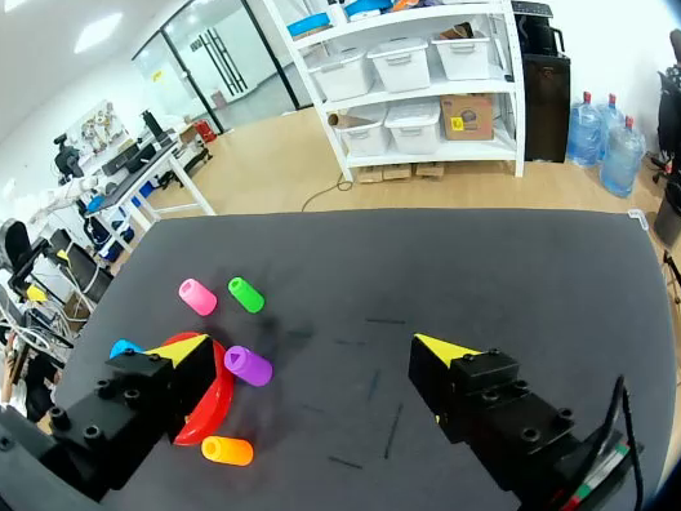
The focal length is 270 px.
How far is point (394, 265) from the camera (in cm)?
33.8
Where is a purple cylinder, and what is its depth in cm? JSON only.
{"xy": [243, 363], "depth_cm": 26.0}
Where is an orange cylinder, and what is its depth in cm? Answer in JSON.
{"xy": [235, 452], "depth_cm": 21.1}
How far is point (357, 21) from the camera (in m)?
0.917
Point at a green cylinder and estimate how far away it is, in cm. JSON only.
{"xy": [240, 288], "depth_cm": 34.3}
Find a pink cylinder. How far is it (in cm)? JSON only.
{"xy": [197, 297], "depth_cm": 38.2}
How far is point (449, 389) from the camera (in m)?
0.070
